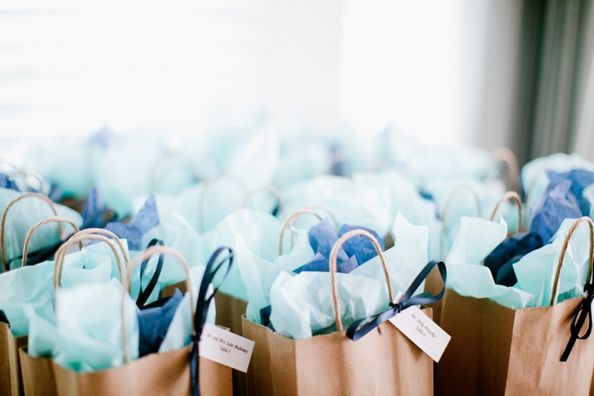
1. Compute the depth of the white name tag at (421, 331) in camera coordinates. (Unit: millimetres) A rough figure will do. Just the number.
542
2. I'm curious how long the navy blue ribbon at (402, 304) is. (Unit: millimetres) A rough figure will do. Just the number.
103
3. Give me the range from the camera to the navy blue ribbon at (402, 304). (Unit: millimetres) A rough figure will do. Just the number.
532
